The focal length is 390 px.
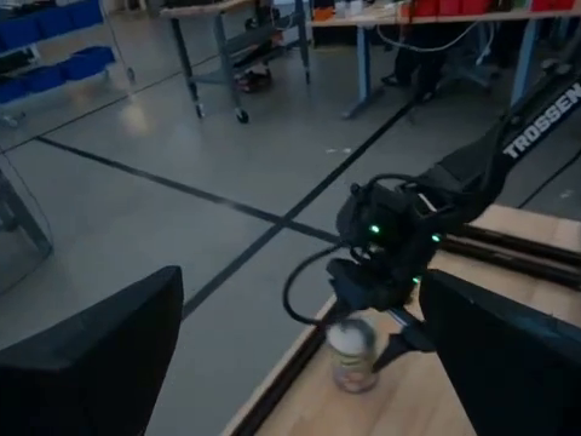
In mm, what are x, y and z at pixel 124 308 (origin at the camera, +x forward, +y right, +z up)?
(76, -33, -18)

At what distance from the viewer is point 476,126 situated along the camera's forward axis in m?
3.071

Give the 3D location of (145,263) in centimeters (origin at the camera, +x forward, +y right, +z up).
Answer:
(229.8, -86.3, -27.0)

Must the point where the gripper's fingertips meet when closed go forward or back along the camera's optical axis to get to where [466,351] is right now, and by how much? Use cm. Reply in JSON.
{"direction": "back", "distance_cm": 2.1}

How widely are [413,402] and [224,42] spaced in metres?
3.529

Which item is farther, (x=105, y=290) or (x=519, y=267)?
(x=105, y=290)

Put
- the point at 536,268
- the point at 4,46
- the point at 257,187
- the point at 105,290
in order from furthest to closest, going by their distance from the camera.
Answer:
the point at 4,46 > the point at 257,187 > the point at 105,290 > the point at 536,268

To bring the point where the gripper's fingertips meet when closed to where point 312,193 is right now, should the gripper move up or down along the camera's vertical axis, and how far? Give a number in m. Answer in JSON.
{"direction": "up", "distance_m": 0.187}

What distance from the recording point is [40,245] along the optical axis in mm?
2509

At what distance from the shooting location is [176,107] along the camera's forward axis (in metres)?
4.470

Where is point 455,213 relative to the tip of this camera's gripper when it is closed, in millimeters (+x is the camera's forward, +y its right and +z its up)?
(323, 174, 25)

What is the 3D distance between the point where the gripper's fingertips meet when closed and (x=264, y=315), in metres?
1.796

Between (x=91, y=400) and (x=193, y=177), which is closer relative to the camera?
(x=91, y=400)

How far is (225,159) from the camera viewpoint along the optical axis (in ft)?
10.671

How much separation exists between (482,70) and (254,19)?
2173 mm

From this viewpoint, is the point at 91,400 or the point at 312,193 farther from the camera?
the point at 312,193

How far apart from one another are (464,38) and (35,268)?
3.587m

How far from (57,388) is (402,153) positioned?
3030mm

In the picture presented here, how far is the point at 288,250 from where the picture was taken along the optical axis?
2207 mm

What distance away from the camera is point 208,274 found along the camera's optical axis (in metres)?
2.137

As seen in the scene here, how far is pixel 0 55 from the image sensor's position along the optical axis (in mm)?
4842

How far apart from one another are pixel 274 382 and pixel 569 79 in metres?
0.522

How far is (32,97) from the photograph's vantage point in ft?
18.504

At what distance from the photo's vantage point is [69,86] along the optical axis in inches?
232.28

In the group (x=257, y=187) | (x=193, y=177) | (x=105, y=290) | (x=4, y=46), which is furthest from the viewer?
(x=4, y=46)

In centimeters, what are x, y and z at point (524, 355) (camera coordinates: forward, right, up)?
(7.2, 4.2, -2.5)

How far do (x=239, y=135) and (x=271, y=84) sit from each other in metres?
1.296
